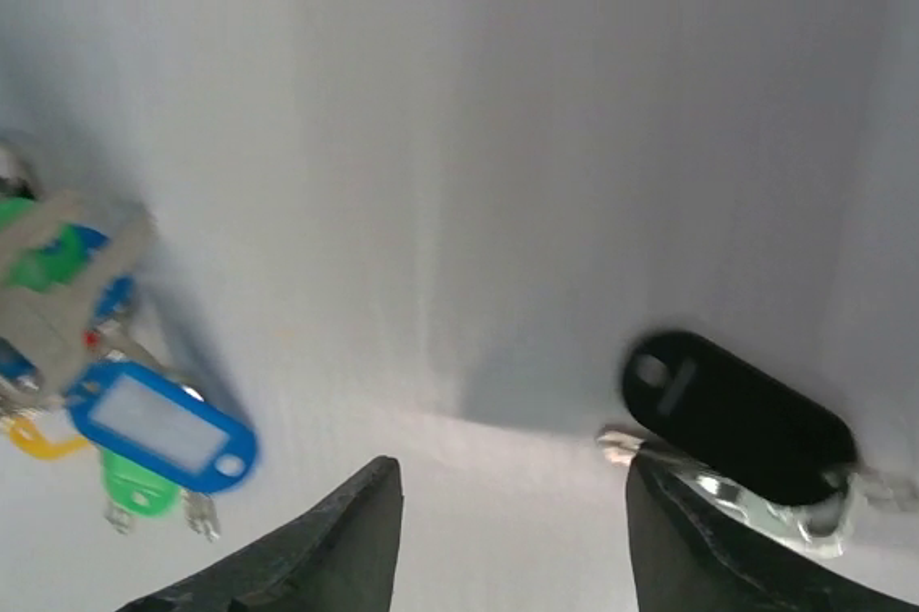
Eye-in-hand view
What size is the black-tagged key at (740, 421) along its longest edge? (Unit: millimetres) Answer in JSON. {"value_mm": 48}
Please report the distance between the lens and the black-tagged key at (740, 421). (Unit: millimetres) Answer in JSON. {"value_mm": 135}
